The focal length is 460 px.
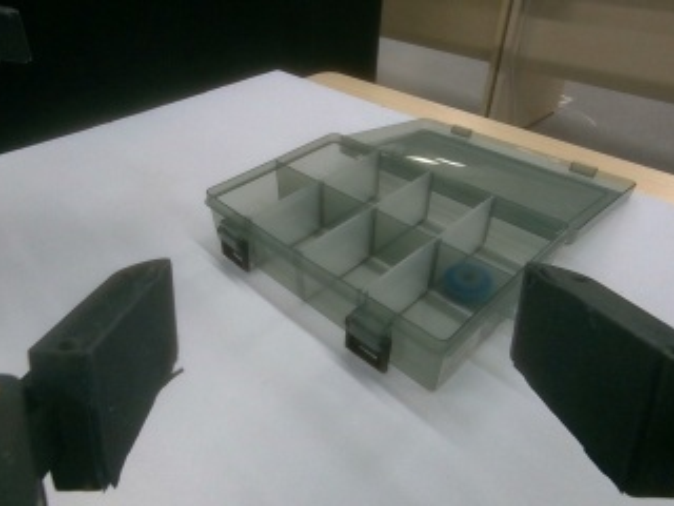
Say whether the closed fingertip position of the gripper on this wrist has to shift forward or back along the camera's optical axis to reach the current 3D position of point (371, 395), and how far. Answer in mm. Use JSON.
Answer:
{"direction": "forward", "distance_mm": 122}

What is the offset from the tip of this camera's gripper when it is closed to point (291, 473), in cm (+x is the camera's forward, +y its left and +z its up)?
(8.9, 2.1, -9.1)

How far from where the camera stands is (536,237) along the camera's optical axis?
30.0cm

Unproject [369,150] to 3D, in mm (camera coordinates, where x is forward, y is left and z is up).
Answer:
(362, -25, 80)

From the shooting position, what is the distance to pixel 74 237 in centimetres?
33.8

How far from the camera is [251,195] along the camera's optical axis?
1.115 ft

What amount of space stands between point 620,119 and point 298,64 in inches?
77.93

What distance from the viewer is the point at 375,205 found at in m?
0.294

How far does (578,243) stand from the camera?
334mm

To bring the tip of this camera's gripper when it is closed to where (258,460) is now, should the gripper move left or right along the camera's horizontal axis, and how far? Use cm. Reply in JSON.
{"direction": "left", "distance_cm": 3.6}

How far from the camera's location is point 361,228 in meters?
0.293

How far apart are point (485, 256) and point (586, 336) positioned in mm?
255

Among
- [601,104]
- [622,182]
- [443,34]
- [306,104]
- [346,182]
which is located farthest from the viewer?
[601,104]

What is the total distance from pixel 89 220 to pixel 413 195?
25.7cm

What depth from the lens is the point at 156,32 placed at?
2.046 ft

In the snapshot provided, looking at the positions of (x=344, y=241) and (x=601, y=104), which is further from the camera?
(x=601, y=104)

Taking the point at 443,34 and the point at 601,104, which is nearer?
the point at 443,34

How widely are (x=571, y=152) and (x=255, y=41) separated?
1.771ft

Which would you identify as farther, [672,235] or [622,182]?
[622,182]

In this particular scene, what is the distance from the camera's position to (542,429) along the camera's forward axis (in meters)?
0.223

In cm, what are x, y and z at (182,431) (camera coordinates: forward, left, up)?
(21.6, 7.5, -8.6)

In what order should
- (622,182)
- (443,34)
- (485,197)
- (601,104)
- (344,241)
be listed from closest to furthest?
(344,241)
(485,197)
(622,182)
(443,34)
(601,104)

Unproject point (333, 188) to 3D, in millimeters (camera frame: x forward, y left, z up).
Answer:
(313, 3, 44)

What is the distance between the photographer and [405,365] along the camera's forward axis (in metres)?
0.235

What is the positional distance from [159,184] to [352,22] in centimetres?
77.6

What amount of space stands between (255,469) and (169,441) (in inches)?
1.75

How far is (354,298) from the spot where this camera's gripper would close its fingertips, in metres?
0.124
